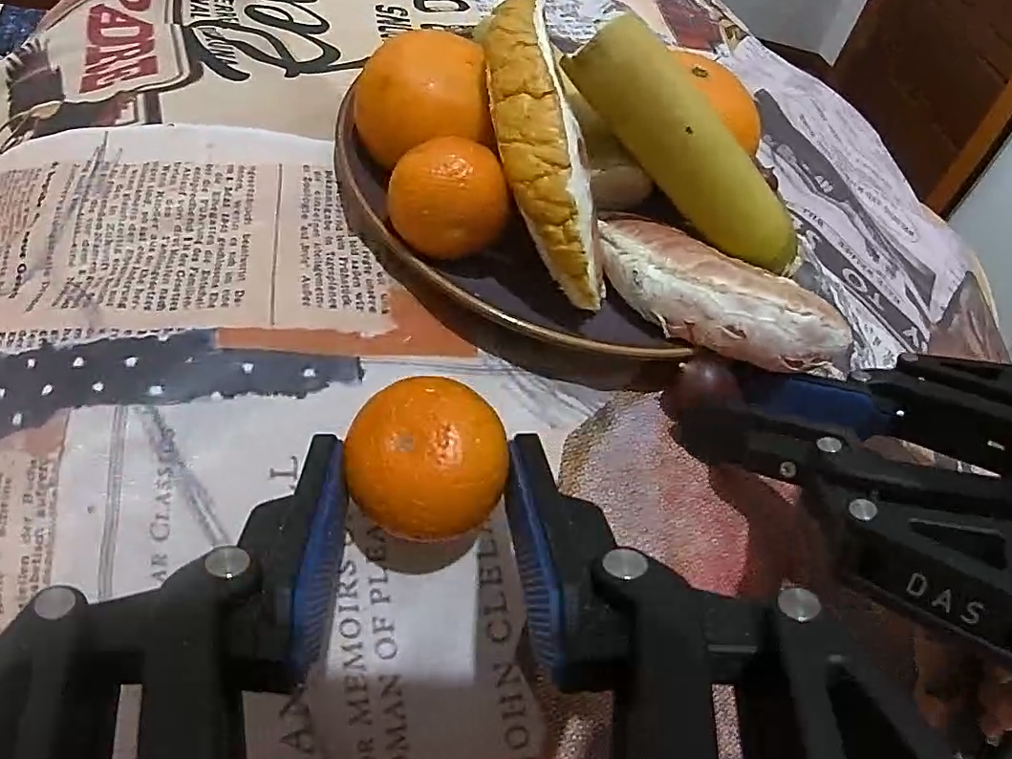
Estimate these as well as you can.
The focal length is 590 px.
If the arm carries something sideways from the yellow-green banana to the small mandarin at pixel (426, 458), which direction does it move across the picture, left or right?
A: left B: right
A
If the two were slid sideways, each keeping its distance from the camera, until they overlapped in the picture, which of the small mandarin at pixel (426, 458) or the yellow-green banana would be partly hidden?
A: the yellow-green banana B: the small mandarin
A
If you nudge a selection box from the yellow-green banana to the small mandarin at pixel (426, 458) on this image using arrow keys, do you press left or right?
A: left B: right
A
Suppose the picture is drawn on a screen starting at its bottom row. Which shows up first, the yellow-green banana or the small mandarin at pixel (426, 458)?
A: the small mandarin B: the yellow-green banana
A
